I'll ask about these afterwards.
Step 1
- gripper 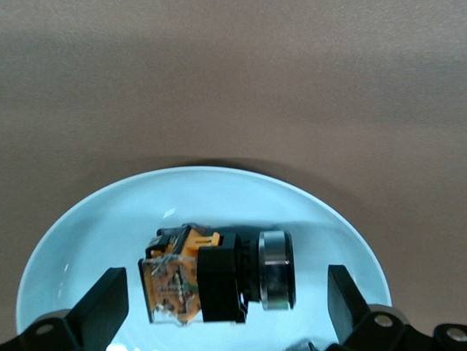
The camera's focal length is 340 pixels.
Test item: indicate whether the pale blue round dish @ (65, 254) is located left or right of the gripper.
Left

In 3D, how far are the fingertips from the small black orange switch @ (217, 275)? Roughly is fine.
About 0.02 metres

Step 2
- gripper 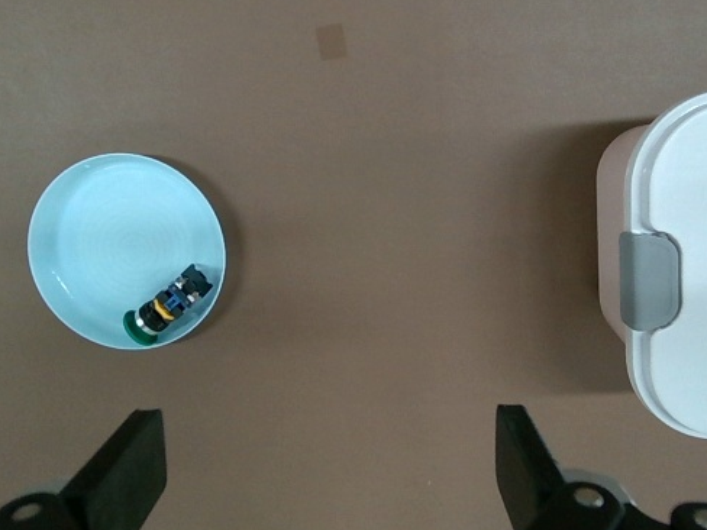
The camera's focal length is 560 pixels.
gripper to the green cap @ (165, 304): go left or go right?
Left

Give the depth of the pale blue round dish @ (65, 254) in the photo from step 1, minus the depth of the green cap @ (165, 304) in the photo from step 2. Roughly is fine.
-0.33 metres

